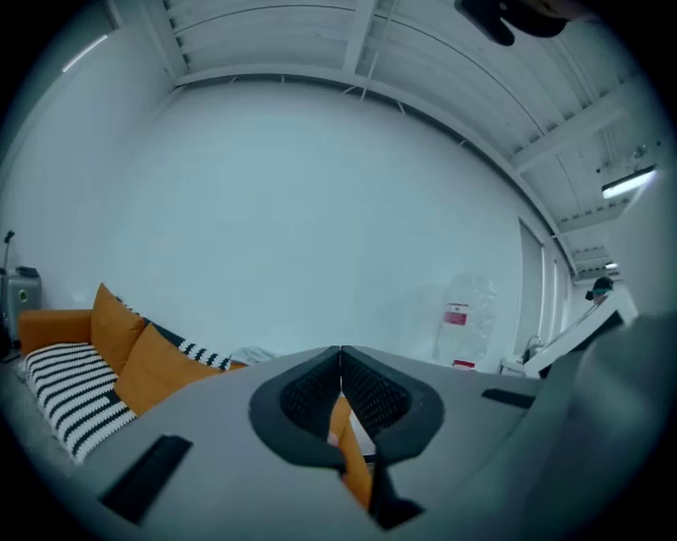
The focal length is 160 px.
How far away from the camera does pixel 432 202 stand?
0.92m

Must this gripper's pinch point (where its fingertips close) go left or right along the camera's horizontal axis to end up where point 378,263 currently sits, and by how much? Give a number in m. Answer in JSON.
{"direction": "right", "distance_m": 0.203}

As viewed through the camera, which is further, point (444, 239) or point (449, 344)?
point (444, 239)

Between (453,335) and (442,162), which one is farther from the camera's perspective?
(442,162)

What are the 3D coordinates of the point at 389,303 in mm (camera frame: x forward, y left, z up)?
(812, -273, -177)

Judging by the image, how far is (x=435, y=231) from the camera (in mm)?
897

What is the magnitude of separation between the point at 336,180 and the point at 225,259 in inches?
29.28

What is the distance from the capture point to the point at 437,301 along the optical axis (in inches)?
33.69

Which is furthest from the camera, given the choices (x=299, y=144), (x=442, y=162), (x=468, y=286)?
(x=442, y=162)

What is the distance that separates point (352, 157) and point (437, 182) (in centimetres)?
63.0

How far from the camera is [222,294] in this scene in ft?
2.28

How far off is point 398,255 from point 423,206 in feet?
1.28

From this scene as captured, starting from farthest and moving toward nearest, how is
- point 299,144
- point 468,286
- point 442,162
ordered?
point 442,162 > point 299,144 > point 468,286

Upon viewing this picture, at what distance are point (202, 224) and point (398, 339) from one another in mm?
1261

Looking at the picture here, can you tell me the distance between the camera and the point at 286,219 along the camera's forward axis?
0.78 metres

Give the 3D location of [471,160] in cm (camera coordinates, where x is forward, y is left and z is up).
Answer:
(108.6, -128.4, 106.9)

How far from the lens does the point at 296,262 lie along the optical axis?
0.77 metres

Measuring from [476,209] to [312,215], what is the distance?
49.59 inches

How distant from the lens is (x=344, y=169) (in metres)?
0.86

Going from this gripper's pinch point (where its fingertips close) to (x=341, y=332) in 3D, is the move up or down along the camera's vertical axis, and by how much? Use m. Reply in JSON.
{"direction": "down", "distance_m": 0.258}

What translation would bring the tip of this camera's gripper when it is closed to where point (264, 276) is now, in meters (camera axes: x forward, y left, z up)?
(0.631, 0.366, 0.024)

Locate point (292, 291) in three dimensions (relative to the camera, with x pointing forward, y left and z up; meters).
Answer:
(0.753, 0.221, -0.101)

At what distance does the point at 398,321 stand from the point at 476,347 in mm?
401

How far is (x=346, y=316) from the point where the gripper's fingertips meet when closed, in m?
0.69

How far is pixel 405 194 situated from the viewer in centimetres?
89.4

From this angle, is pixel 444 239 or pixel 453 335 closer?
pixel 453 335

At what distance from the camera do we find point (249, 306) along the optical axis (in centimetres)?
71.3
